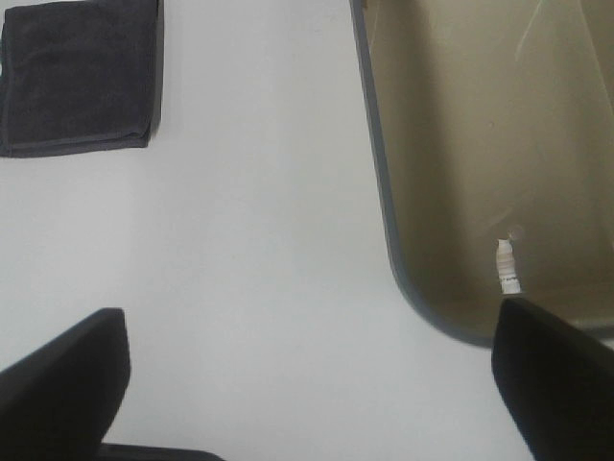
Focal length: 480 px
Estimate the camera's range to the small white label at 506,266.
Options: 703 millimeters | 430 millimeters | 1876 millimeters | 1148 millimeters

430 millimeters

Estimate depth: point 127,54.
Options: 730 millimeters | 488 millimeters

488 millimeters

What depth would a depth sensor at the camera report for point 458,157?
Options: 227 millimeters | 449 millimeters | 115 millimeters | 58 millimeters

449 millimeters

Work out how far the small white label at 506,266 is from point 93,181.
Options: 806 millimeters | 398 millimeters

398 millimeters

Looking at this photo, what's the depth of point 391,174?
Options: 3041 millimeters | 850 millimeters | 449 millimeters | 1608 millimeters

449 millimeters

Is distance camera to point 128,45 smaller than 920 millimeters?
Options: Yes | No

Yes

